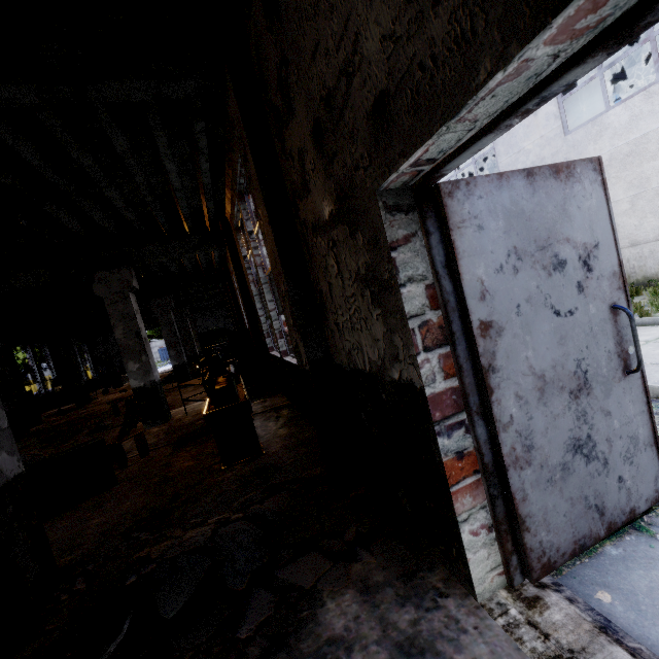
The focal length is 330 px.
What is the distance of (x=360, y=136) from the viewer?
159 centimetres

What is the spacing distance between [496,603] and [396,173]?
7.24 feet

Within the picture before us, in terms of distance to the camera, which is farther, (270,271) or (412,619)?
(270,271)

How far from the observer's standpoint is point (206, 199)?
267 inches

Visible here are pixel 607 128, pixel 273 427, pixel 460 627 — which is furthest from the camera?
pixel 607 128

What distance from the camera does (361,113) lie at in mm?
1530

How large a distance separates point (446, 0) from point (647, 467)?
2.68m

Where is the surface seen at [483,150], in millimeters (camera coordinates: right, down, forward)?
(9409, -10920, 20141)

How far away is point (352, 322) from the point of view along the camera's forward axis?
2354mm

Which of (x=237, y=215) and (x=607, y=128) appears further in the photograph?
(x=607, y=128)

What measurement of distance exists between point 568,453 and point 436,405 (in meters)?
0.88

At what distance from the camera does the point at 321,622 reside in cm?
187

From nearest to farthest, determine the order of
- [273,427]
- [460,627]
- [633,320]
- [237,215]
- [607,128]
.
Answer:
[460,627], [633,320], [273,427], [237,215], [607,128]

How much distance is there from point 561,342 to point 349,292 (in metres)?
1.28

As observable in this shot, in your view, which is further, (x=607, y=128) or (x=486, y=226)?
(x=607, y=128)

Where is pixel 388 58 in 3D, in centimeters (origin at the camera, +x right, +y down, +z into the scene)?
(23, -104, 126)

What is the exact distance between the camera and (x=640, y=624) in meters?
1.55

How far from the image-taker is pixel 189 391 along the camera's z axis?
1230 centimetres

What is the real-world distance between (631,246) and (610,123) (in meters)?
3.33

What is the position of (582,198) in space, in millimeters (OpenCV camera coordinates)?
(1469, -763, 1915)

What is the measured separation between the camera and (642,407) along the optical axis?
80.4 inches

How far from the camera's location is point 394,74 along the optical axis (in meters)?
1.25

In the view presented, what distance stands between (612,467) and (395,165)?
7.02 ft
